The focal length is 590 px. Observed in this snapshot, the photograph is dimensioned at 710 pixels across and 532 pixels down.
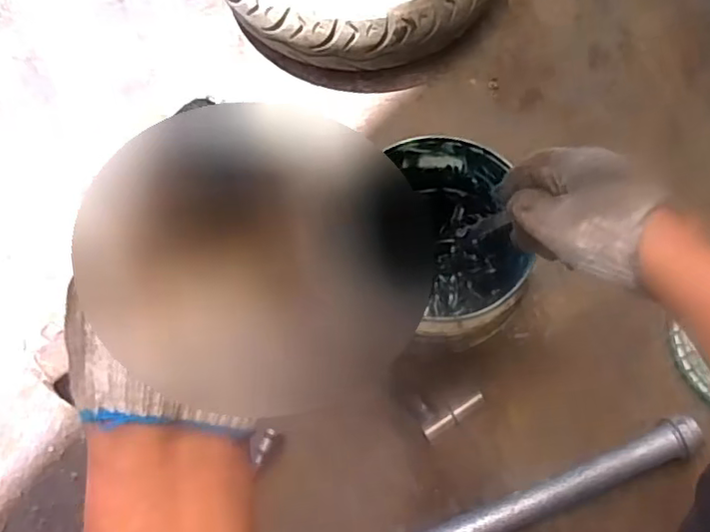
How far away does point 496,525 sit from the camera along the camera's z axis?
591 mm

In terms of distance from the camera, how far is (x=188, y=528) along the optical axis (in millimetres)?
252

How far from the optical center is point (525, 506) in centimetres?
59.1

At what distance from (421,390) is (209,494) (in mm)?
440

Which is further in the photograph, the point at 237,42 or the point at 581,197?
the point at 237,42

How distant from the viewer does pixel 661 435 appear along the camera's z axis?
0.61m

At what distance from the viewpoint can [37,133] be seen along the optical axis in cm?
88.3

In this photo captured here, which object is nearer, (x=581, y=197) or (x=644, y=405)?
(x=581, y=197)

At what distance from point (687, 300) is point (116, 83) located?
0.84 m

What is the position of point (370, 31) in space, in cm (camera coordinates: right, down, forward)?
(2.3, -31.0, 79.4)

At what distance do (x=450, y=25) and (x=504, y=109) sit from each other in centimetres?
13.6

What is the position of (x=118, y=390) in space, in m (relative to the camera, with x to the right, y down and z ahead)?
(-0.093, 0.050, 0.245)

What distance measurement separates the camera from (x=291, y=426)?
664mm

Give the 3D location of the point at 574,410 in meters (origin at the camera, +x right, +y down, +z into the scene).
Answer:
(0.261, 0.172, 0.676)

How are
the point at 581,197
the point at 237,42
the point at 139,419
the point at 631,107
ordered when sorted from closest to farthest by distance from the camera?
the point at 139,419 < the point at 581,197 < the point at 631,107 < the point at 237,42

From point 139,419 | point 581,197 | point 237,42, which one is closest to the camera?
point 139,419

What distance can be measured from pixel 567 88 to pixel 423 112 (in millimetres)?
220

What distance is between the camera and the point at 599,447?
0.65 meters

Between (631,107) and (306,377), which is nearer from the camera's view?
(306,377)

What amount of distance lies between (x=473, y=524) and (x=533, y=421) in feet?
0.47

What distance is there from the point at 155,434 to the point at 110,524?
40 millimetres

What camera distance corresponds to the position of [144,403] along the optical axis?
246mm

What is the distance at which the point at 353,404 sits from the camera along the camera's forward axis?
674 millimetres
